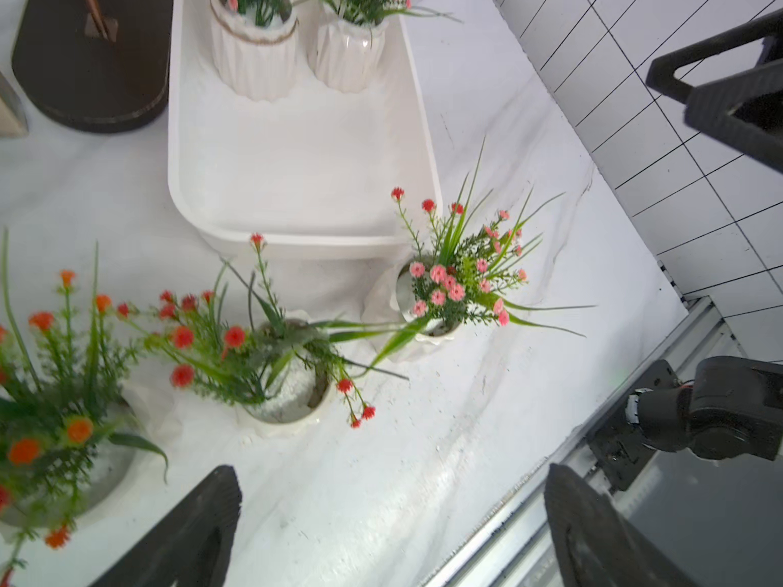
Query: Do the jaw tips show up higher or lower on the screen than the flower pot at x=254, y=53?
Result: The jaw tips are lower in the picture.
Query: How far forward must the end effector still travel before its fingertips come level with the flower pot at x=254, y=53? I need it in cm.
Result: Estimated 35.5 cm.
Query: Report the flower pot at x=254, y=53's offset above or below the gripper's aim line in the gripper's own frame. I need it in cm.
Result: You'd move 13.0 cm up.
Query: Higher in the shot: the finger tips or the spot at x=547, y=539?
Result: The finger tips are higher in the shot.
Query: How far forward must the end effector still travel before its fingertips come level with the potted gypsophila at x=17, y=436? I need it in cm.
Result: Estimated 3.8 cm.
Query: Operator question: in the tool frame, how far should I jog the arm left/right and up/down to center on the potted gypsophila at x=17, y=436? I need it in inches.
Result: Shift 6.0 in left and 1.1 in down.
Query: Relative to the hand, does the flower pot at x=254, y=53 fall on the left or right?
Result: Going by the photo, left.
